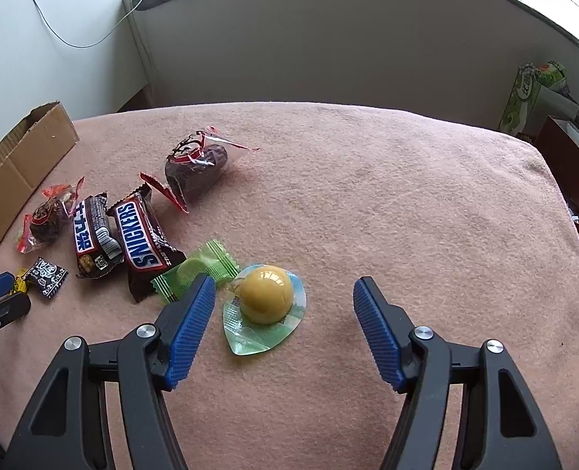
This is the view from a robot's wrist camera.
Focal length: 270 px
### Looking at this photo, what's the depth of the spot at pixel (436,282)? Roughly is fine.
13 cm

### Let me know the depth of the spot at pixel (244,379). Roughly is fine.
11 cm

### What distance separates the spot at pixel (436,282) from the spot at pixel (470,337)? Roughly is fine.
4 cm

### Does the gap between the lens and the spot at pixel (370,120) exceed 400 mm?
No

